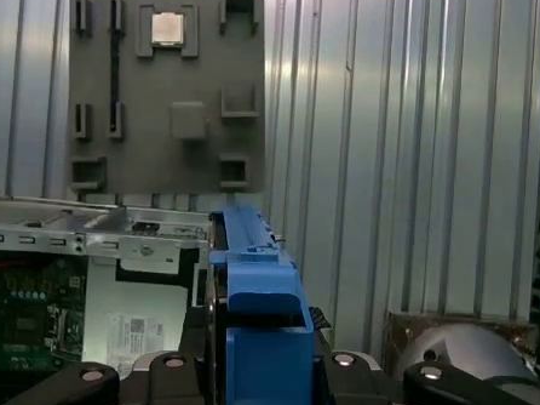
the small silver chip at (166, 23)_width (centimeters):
3
